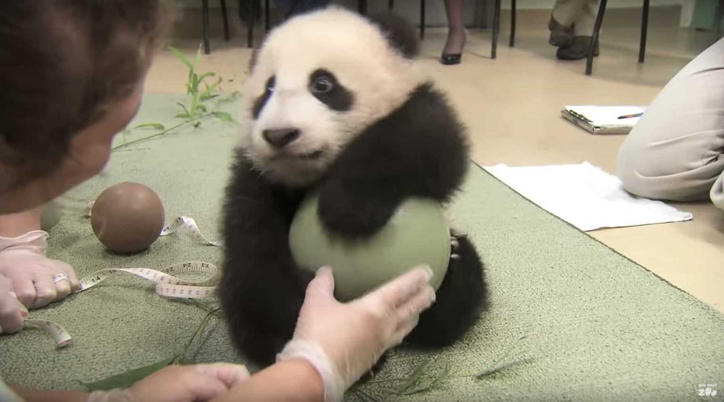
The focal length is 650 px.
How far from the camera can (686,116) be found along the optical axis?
64.1 inches

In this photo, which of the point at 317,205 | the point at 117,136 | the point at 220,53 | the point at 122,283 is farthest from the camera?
the point at 220,53

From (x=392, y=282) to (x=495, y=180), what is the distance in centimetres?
107

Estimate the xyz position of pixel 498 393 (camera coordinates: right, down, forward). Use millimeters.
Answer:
(190, 268, 899)

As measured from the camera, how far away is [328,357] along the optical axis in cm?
73

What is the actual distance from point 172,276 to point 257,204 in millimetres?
439

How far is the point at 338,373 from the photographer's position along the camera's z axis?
2.41ft

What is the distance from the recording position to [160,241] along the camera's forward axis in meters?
1.41

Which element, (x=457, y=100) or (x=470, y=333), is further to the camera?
(x=457, y=100)

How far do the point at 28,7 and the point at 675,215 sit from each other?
4.81 ft

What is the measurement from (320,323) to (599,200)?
112 centimetres

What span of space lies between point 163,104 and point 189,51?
1343 mm

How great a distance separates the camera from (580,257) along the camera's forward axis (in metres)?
1.32

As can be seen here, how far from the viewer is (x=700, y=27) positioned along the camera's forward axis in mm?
4879

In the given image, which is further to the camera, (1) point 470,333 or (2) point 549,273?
(2) point 549,273

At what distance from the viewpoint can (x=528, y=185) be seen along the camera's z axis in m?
1.76

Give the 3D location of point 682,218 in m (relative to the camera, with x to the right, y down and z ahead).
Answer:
(0.76, 0.04, 1.53)

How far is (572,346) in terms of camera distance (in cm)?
102

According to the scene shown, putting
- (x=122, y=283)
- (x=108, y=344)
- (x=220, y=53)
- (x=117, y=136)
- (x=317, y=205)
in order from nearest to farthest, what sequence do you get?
(x=317, y=205), (x=108, y=344), (x=122, y=283), (x=117, y=136), (x=220, y=53)

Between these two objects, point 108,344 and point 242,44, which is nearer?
point 108,344

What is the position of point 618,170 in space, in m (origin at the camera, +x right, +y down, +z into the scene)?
(0.69, -0.08, 1.74)

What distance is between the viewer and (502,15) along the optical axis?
16.4ft

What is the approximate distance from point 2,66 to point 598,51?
3925mm
